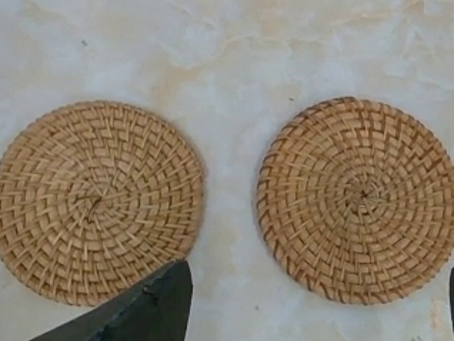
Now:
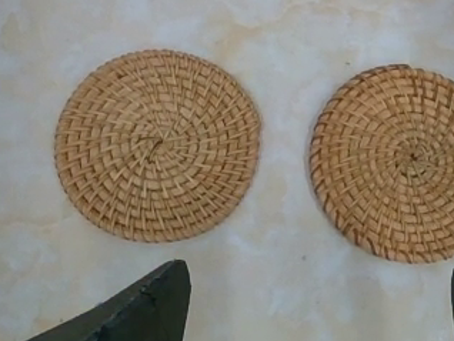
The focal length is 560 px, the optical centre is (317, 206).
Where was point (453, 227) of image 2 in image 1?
[408, 264]
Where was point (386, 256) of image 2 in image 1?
[340, 299]
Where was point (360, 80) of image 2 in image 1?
[304, 117]
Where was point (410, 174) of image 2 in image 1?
[361, 212]
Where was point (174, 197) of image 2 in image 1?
[117, 257]
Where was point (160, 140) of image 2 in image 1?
[99, 198]
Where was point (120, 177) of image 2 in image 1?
[59, 241]
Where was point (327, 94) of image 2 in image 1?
[271, 135]
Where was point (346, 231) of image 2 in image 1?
[298, 278]
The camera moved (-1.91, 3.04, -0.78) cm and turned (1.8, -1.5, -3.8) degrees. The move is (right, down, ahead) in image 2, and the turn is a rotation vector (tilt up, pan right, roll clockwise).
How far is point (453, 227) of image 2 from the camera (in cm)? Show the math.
Same point in image 1: (408, 264)
Lens distortion: small
Corrected for the turn = (408, 264) rotated by (-1.8, 1.5, 3.8) degrees = (419, 289)
Parallax in y = 289 − 227 = 62 px
Pixels from centre = 289 − 206 = 83 px
Depth = (focal length × move down − pixels from centre × move ahead) / parallax = (560 × 3.04 − 83 × (-0.78)) / 62 = (1702.4 − (-64.74)) / 62 = 1767.14 / 62 = 28.5 cm
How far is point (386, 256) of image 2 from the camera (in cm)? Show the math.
Same point in image 1: (340, 299)
Lens distortion: small
Corrected for the turn = (340, 299) rotated by (-1.8, 1.5, 3.8) degrees = (348, 319)
Parallax in y = 319 − 256 = 63 px
Pixels from centre = 319 − 206 = 113 px
Depth = (focal length × move down − pixels from centre × move ahead) / parallax = (560 × 3.04 − 113 × (-0.78)) / 63 = (1702.4 − (-88.14)) / 63 = 1790.54 / 63 = 28.4 cm
